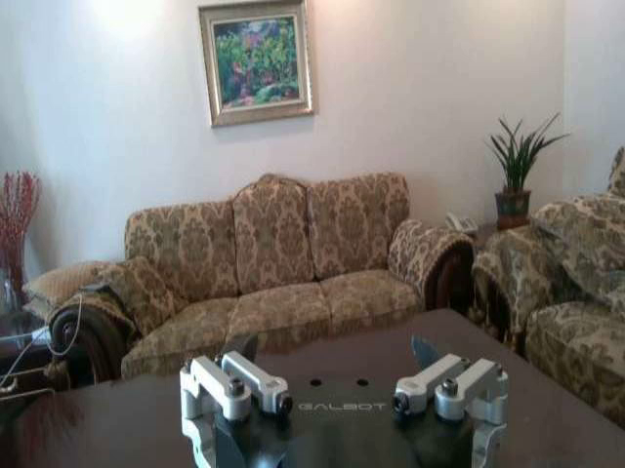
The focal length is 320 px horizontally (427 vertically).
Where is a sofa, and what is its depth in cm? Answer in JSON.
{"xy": [283, 272], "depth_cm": 227.5}
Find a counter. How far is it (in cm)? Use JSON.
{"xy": [547, 409], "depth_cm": 79.9}
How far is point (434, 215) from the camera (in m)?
2.73
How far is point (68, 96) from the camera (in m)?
2.34
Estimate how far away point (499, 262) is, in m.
1.57
